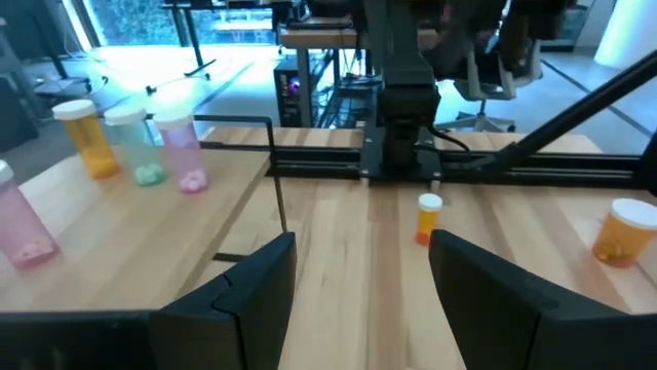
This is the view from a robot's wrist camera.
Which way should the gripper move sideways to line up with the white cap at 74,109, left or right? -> Left.
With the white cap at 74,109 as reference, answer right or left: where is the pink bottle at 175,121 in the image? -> Right.
